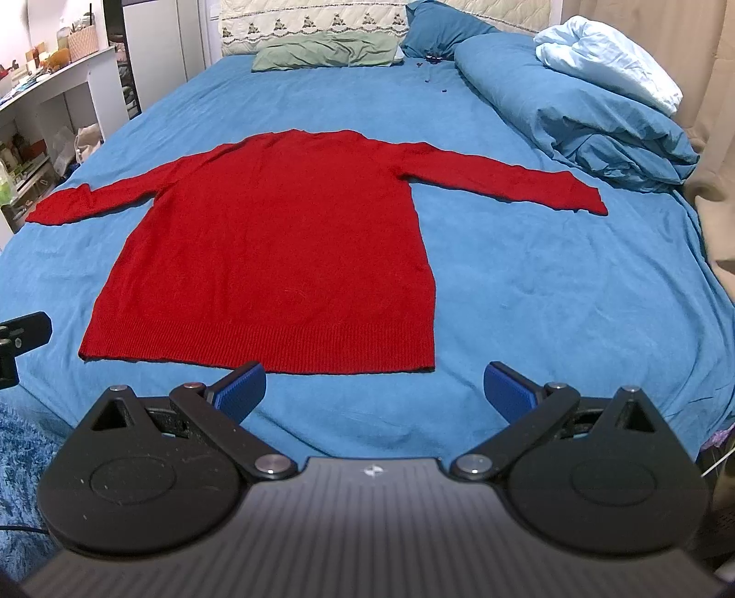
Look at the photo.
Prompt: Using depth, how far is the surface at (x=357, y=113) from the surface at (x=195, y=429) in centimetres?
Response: 88.0

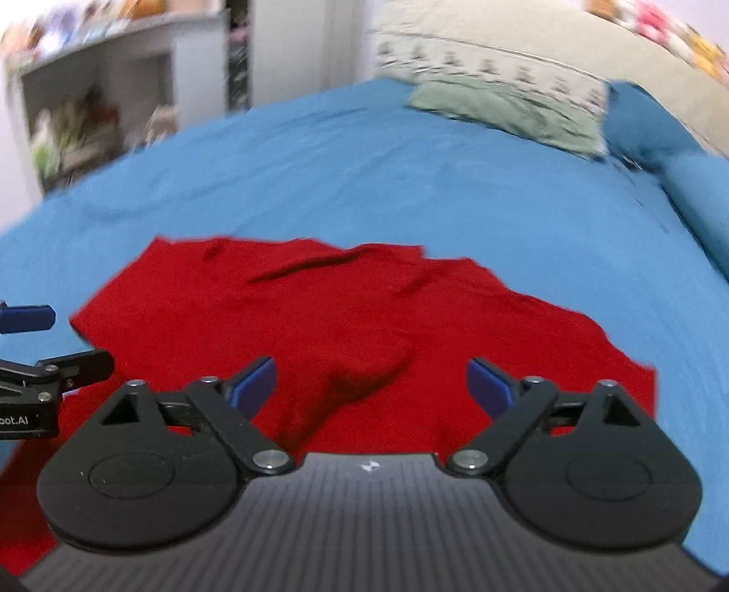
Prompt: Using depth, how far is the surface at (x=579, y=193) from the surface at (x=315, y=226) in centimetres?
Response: 54.7

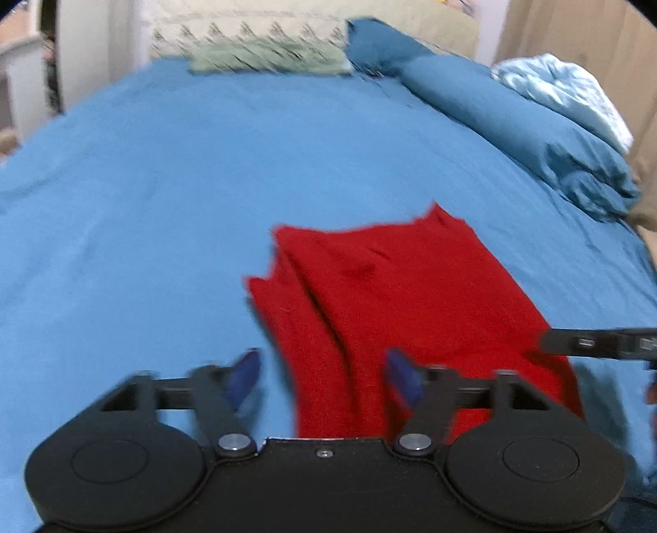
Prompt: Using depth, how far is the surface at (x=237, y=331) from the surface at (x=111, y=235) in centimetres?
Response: 17.9

